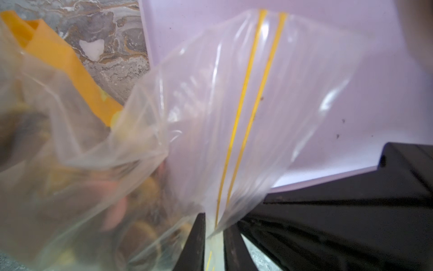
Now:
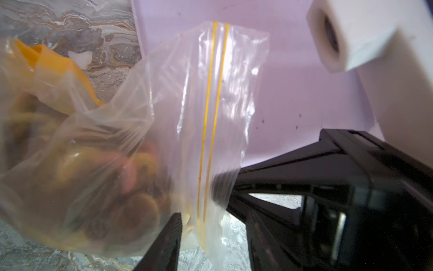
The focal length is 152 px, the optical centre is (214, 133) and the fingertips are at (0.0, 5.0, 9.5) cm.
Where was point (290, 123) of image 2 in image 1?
[331, 131]
